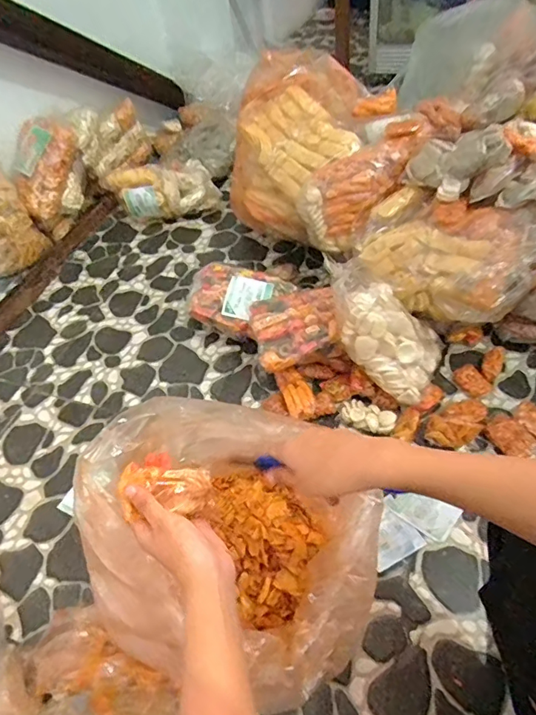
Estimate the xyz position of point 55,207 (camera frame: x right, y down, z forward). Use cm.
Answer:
(-53.6, -37.8, 118.4)

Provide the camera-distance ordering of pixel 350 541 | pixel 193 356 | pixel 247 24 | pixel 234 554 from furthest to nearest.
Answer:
1. pixel 247 24
2. pixel 193 356
3. pixel 234 554
4. pixel 350 541

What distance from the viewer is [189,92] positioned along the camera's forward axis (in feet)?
4.590

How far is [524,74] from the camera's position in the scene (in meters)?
0.953

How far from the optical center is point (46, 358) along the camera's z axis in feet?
3.364

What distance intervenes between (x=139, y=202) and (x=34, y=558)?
2.788ft

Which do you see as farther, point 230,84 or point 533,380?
point 230,84

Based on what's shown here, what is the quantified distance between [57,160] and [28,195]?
0.365 ft

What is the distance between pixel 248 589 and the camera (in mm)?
599

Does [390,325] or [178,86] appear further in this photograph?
[178,86]

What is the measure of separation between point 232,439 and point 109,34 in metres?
1.510

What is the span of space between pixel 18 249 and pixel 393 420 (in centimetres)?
97.0

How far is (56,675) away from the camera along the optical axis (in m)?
0.571

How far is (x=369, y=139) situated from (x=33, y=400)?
871mm

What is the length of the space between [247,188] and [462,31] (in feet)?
1.913

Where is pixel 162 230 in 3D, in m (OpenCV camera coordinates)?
(-0.284, -0.339, 1.261)

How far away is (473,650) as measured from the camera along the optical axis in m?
0.619

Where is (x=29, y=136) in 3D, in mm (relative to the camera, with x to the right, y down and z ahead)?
(-581, -537, 1145)

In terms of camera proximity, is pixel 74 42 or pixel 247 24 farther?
pixel 247 24

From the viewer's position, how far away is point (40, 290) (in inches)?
45.32

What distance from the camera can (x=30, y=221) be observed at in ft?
3.764

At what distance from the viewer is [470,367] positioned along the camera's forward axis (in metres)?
0.859

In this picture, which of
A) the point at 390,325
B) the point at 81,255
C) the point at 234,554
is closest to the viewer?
the point at 234,554
